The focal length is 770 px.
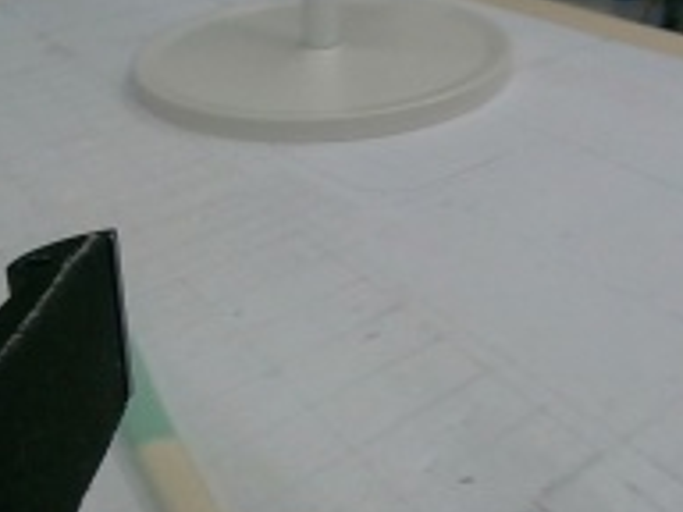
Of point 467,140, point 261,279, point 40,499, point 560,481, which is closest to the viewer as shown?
point 40,499

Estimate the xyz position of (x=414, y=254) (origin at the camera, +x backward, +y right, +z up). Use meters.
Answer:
(-0.270, 0.025, 0.001)

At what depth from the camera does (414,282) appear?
0.255m

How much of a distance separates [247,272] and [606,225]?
0.130 metres

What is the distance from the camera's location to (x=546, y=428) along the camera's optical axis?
0.199 metres

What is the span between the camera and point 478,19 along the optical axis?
456 mm

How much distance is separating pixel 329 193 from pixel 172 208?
0.062m

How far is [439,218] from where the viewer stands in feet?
0.948

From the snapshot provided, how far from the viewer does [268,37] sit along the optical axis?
0.444m

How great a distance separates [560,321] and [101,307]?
0.168m

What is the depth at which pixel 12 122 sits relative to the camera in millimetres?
384

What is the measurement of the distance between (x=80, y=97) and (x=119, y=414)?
0.343 meters

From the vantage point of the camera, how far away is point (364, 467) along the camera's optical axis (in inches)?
7.49

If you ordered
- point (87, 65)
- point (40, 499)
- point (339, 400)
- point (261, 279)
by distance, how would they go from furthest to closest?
1. point (87, 65)
2. point (261, 279)
3. point (339, 400)
4. point (40, 499)

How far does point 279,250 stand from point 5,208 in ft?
0.396

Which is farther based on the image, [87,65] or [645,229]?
[87,65]

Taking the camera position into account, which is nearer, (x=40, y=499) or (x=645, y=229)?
(x=40, y=499)

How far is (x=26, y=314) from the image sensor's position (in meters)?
0.081

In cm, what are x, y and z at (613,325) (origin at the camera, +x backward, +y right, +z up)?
(-23.2, 8.2, -2.1)

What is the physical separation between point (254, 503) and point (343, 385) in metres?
0.045

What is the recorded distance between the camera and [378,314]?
0.794ft

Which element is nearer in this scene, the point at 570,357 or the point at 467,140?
the point at 570,357

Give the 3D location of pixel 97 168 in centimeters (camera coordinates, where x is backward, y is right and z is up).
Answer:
(-33.6, -10.6, 3.8)
